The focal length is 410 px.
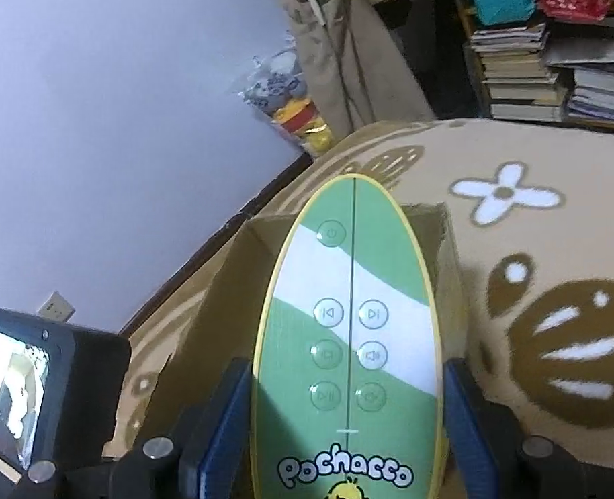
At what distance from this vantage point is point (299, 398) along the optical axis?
104mm

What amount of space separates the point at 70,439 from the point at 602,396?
27.3 cm

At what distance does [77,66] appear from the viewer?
0.92m

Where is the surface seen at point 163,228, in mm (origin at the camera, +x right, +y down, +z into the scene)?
(-437, -64, 1211)

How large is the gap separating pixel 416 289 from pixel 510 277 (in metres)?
0.22

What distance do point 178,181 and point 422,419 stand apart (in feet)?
3.94

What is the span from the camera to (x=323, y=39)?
1.01 metres

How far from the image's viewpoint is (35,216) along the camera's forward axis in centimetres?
96.5

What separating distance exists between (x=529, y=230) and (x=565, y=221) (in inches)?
1.35

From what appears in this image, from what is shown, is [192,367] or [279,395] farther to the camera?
[192,367]

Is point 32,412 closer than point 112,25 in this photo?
Yes

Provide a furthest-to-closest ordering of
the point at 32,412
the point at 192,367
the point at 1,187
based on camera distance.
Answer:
1. the point at 1,187
2. the point at 192,367
3. the point at 32,412

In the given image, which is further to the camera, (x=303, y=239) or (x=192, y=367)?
(x=192, y=367)

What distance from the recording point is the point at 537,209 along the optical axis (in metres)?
0.32

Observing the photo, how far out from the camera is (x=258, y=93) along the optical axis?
114.0 centimetres

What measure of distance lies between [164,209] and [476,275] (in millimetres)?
1062

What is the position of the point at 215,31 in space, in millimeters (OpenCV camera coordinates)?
(-287, -657, 1116)

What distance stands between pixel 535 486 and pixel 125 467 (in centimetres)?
8.0

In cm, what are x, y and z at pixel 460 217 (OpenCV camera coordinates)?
(14.0, -3.0, 36.1)

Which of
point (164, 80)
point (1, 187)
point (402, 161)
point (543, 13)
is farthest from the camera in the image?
point (164, 80)

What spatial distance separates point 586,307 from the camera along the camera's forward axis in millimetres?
239

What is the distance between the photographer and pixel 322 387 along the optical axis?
0.340 feet

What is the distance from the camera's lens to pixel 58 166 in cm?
97.2
